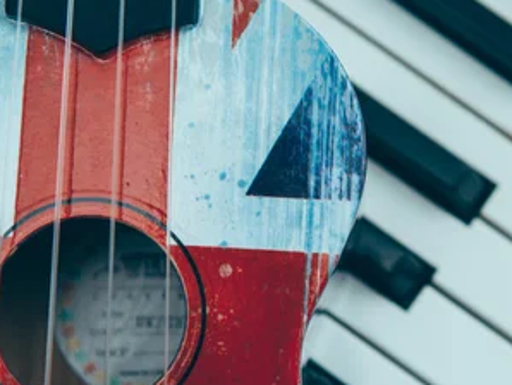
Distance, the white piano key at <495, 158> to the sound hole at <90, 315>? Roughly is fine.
12 cm
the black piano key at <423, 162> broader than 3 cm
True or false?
false
